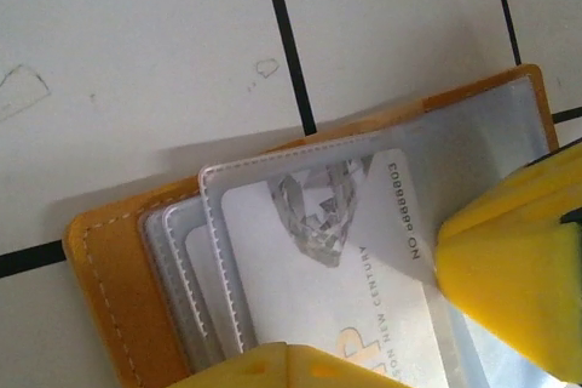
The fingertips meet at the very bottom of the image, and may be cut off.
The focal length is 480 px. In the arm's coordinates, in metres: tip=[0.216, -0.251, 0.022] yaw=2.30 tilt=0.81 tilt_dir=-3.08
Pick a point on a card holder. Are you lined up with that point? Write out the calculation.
Card holder: at (114, 279)
Spot straight below the gripper: (246, 358)
Gap right in the picture ≈ -0.030 m
Gap up in the picture ≈ 0.017 m
Picture right, in the arm's axes = (cos(yaw), sin(yaw)) = (cos(2.30), sin(2.30)) = (-0.666, 0.746)
Picture up, in the arm's axes = (-sin(yaw), cos(yaw)) = (-0.746, -0.666)
Move = gap right * picture right + gap up * picture up = -0.030 * (-0.666, 0.746) + 0.017 * (-0.746, -0.666) = (0.007, -0.034) m
Goal = tip + move = (0.216, -0.251) + (0.007, -0.034) = (0.223, -0.285) m
Distance to move = sqrt(0.007^2 + (-0.034)^2) = 0.035 m
Lined up (within 0.02 m)? 0.035 >= 0.02, so no
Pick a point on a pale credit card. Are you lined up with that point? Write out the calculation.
Pale credit card: at (301, 266)
Spot straight below the gripper: (246, 358)
Gap right in the picture ≈ 0.007 m
Gap up in the picture ≈ 0.019 m
Picture right, in the arm's axes = (cos(yaw), sin(yaw)) = (cos(2.30), sin(2.30)) = (-0.666, 0.746)
Picture up, in the arm's axes = (-sin(yaw), cos(yaw)) = (-0.746, -0.666)
Move = gap right * picture right + gap up * picture up = 0.007 * (-0.666, 0.746) + 0.019 * (-0.746, -0.666) = (-0.019, -0.007) m
Goal = tip + move = (0.216, -0.251) + (-0.019, -0.007) = (0.197, -0.258) m
Distance to move = sqrt((-0.019)^2 + (-0.007)^2) = 0.02025 m
Lined up (within 0.02 m)? 0.02025 >= 0.02, so no
